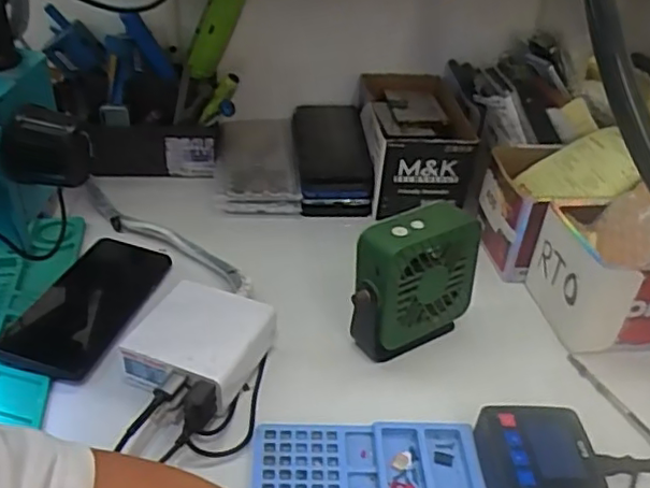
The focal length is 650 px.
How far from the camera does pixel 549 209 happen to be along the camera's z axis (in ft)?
1.832

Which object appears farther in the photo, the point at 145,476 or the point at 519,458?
the point at 519,458

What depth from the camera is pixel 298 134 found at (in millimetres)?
758

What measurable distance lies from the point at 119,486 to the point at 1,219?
212 mm

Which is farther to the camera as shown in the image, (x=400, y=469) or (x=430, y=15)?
(x=430, y=15)

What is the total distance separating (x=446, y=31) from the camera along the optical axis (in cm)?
71.9

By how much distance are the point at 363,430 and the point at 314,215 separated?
11.08 inches

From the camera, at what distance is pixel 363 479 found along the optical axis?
41.5 centimetres

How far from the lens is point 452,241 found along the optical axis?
1.577 feet

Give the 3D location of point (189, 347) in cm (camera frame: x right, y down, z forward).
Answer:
(-9.5, 7.3, 45.6)

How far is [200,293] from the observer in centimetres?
51.2

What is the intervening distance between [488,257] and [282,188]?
0.705ft

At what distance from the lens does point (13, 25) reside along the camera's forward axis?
42.5 centimetres

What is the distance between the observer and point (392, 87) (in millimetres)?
762

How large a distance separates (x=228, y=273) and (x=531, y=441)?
282 millimetres

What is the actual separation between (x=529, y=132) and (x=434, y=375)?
27.1 centimetres

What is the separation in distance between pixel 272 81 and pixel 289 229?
31.2 cm

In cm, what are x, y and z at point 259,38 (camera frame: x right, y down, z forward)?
(-8.0, -25.2, 79.1)

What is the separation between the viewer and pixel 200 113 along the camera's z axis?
684 millimetres

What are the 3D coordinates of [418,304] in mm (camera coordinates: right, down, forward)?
(71, 46, 492)

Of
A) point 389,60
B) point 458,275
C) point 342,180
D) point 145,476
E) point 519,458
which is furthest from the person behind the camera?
point 389,60

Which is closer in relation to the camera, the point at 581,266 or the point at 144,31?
the point at 581,266

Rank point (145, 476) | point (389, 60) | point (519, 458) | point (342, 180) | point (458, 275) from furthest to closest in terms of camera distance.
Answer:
point (389, 60) > point (342, 180) > point (458, 275) > point (519, 458) > point (145, 476)
